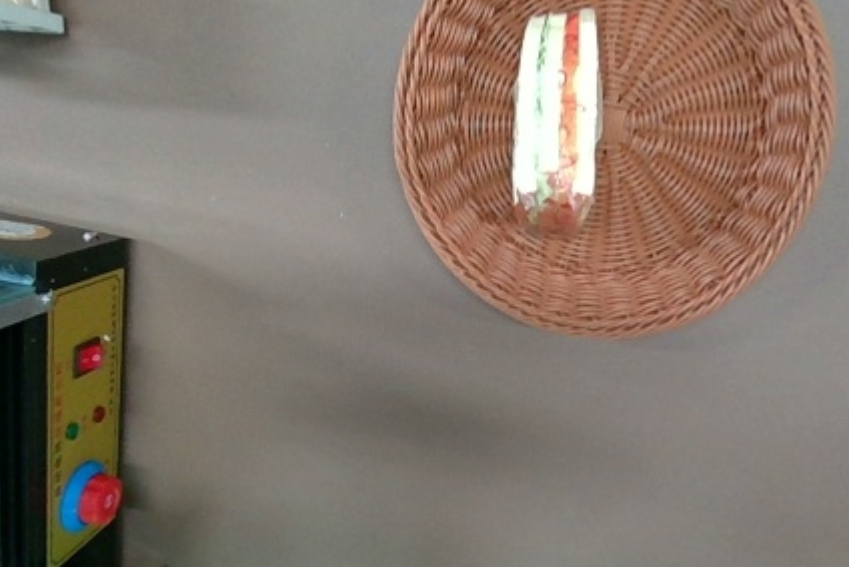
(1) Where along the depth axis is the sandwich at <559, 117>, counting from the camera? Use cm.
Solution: 47.2 cm.
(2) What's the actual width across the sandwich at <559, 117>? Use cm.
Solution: 5.4 cm.
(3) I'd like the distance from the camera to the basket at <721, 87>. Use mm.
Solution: 545 mm.
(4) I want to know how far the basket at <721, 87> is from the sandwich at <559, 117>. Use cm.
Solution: 14.7 cm.
